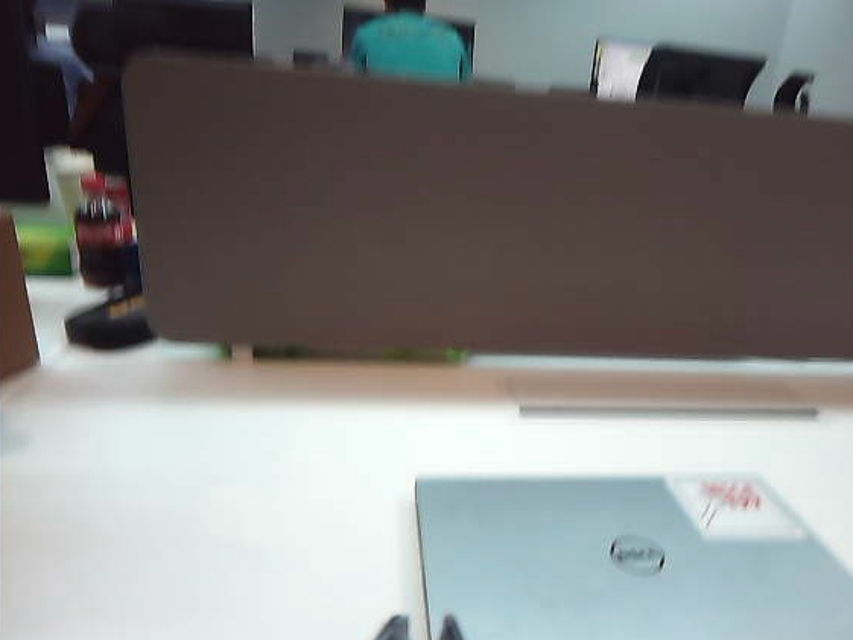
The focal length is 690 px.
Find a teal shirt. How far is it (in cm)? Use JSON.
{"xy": [399, 44], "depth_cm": 285.2}
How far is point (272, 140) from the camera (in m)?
0.732
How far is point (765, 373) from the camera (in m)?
0.953
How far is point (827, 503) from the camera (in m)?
0.654
